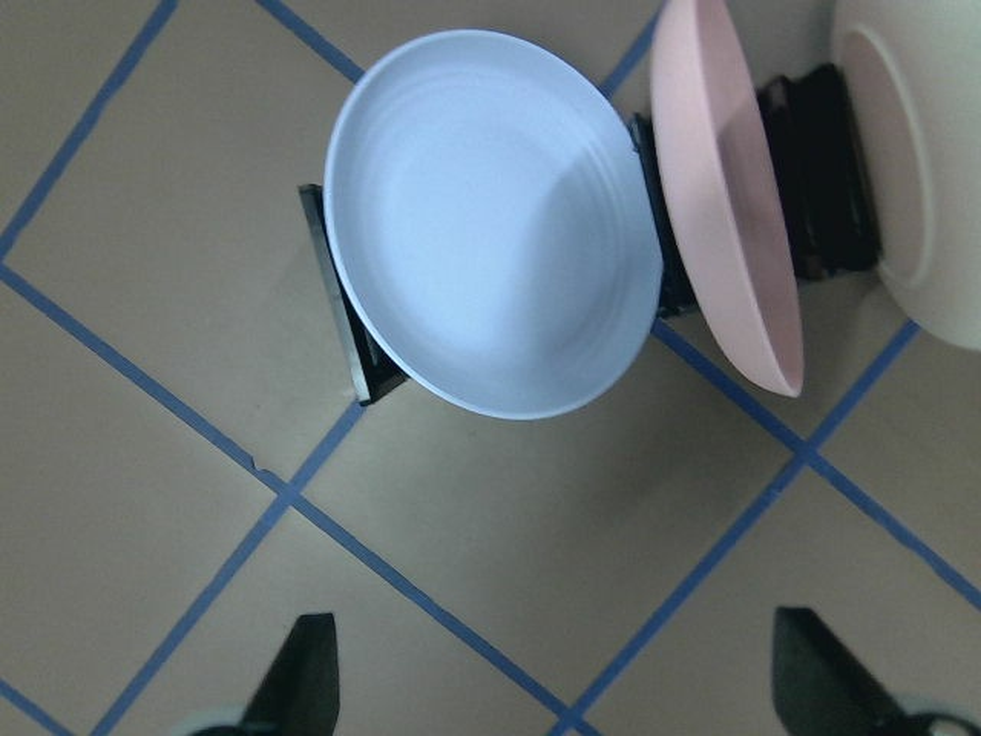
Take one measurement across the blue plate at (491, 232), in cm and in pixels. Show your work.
True size ≈ 20.0 cm
Edges: (431, 35), (537, 419)
Size in the image = √((537 - 431)² + (419 - 35)²) = 398 px
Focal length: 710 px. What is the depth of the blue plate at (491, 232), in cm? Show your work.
Distance from the camera = focal length × true size / size in the image = 710 × 20.0 / 398 = 35.7 cm
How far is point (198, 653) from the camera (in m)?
0.485
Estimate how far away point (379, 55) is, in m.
0.431
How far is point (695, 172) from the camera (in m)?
0.265
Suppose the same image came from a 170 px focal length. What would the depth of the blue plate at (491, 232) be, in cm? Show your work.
Distance from the camera = focal length × true size / size in the image = 170 × 20.0 / 398 = 8.5 cm
